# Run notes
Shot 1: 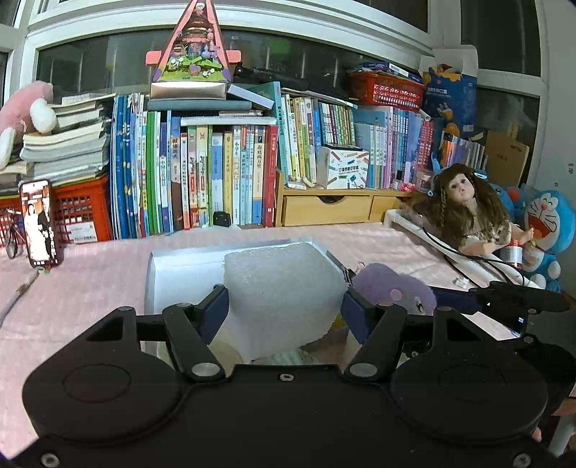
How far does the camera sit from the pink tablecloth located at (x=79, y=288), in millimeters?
Approx. 328 millimetres
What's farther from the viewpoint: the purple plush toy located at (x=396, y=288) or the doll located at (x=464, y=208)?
The doll
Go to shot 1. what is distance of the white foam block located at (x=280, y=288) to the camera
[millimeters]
Approx. 134 millimetres
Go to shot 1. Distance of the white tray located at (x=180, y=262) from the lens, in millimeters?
Approx. 423 millimetres
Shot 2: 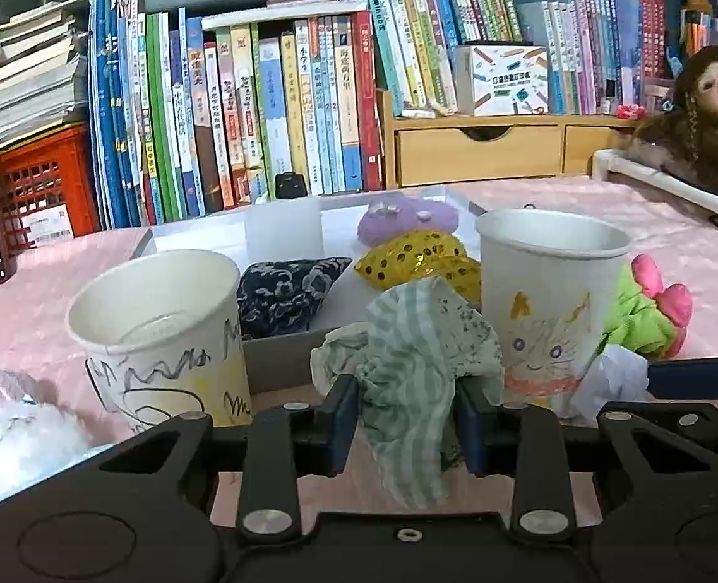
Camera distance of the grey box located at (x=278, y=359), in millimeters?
Approx. 243 millimetres
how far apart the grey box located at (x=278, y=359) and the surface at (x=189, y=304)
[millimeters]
Approx. 62 millimetres
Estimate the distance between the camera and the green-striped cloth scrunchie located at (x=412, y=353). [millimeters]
Approx. 139 millimetres
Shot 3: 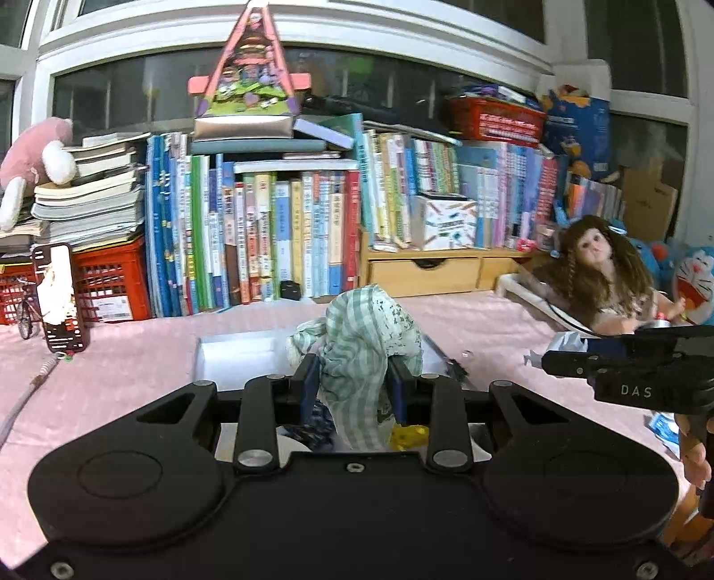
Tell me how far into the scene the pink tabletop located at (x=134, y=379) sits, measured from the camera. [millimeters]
Approx. 342 millimetres
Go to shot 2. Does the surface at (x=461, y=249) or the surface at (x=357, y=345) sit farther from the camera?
The surface at (x=461, y=249)
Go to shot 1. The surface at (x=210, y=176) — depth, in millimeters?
Approx. 563 millimetres
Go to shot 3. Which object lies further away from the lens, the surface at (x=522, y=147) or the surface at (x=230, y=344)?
The surface at (x=522, y=147)
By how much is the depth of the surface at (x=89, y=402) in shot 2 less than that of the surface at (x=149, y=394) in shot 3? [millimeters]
78 millimetres
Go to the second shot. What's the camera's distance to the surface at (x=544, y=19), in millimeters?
Approx. 534 millimetres
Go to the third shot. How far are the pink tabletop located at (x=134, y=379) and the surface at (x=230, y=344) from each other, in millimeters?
Approx. 141 millimetres
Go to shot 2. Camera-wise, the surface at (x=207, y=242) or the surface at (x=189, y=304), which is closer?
The surface at (x=189, y=304)
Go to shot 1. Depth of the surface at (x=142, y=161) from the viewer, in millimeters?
Approx. 461 millimetres
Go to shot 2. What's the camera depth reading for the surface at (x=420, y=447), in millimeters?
Approx. 129 millimetres
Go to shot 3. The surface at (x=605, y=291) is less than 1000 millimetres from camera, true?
Yes
